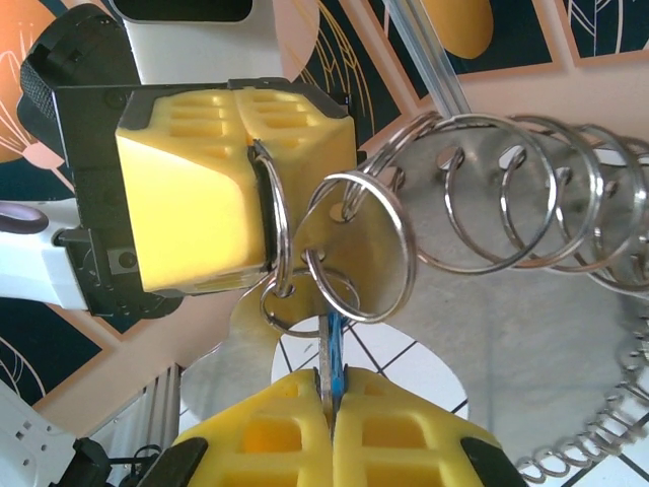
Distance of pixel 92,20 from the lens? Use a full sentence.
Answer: In this image, the depth of pixel 92,20 is roughly 0.186 m.
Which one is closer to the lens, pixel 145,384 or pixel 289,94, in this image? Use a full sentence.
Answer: Depth-wise, of pixel 145,384 and pixel 289,94, the nearer is pixel 289,94.
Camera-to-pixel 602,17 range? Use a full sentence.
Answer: The camera sees pixel 602,17 at a depth of 0.432 m.
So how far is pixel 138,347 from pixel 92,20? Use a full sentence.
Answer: The straight-line distance between pixel 138,347 and pixel 92,20 is 0.666 m.
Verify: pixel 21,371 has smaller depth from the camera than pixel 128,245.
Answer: No
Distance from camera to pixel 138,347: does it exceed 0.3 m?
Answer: Yes
